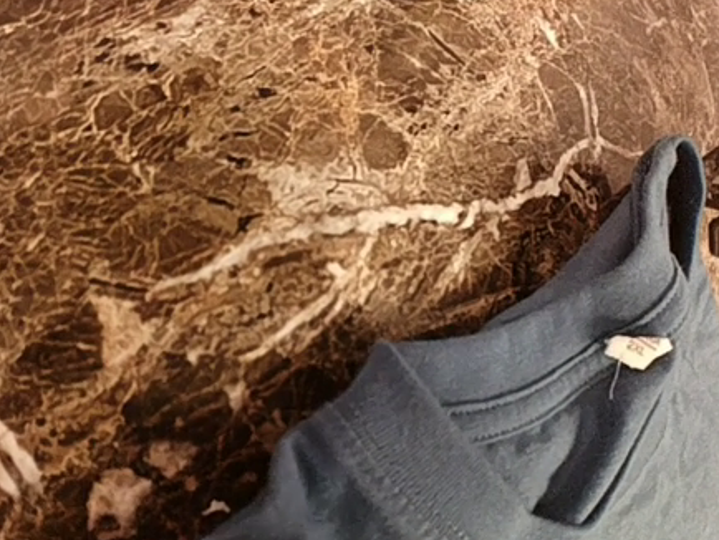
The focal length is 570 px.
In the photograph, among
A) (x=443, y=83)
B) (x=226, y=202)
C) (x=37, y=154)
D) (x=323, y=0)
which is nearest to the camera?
(x=37, y=154)

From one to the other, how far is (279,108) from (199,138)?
0.92 inches

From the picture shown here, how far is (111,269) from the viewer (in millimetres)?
109

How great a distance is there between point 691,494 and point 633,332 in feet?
0.35

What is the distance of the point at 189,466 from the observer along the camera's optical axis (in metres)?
0.11

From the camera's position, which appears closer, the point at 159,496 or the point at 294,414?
the point at 159,496

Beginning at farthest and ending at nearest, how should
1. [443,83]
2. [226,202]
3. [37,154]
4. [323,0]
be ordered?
[443,83]
[323,0]
[226,202]
[37,154]

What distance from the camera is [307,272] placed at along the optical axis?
0.14 meters

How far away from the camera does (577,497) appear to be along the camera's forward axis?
138 millimetres

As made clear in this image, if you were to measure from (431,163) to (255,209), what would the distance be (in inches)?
2.30

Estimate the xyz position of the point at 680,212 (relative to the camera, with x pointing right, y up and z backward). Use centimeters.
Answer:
(12.4, 2.2, -19.6)

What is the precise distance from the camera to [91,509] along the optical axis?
0.327 feet

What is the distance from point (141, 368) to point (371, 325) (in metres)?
0.06

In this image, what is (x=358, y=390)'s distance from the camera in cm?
11.6

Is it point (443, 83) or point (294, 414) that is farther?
point (443, 83)

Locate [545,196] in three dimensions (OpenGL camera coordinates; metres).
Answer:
(0.066, 0.026, -0.193)

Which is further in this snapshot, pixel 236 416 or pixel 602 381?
pixel 602 381

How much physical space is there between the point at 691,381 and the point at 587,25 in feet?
0.53

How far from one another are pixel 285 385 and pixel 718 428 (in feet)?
0.68

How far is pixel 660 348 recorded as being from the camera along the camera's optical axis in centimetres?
14.8

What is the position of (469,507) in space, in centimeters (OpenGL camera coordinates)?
(2.5, -5.0, -11.4)

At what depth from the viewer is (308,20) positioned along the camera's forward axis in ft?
0.48

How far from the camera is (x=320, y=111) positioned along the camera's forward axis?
14.4 cm
